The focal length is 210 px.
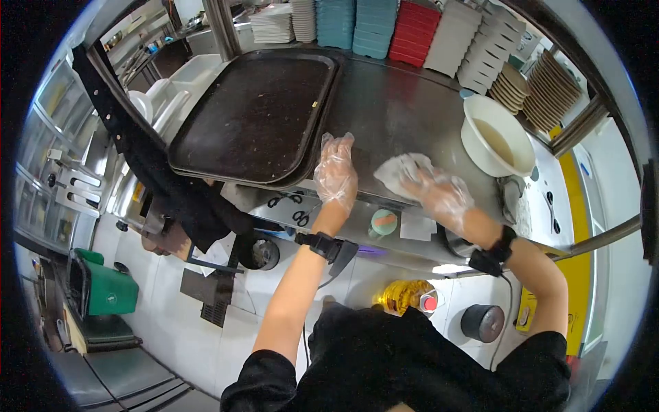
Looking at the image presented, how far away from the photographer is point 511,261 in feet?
0.787

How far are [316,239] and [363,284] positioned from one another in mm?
986

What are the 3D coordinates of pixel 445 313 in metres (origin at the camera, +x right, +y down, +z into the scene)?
(0.765, 0.704, 1.201)

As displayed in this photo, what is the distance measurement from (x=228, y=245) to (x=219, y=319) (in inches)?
23.09

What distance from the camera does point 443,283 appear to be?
1364mm

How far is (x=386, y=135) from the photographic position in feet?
1.479

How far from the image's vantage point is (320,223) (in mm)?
368

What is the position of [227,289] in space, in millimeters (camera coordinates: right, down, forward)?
(-695, 493, 1172)

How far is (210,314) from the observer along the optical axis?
1.151m

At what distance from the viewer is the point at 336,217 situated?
36.8 cm

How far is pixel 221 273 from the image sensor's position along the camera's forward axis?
3.713ft

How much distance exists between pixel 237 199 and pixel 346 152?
0.655 metres

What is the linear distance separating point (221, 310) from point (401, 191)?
1.368 meters

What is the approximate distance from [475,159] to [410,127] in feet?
0.614

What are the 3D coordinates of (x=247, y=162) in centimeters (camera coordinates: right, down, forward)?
(-17.9, -10.2, 39.5)

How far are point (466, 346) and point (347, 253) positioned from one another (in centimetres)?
143.5

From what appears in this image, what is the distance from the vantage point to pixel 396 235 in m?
0.850

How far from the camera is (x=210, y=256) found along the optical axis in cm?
110.5
